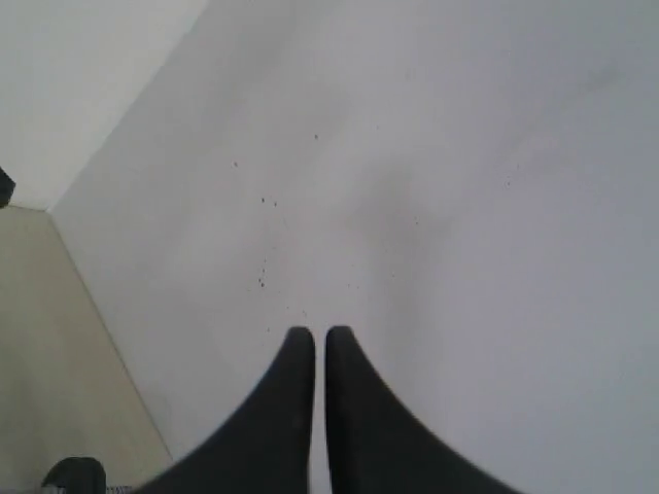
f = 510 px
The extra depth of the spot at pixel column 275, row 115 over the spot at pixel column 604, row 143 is 273 millimetres.
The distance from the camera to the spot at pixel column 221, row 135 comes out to 902 millimetres.
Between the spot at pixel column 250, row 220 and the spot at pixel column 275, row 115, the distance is 179 millimetres.
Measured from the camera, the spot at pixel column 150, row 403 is 917 millimetres away.
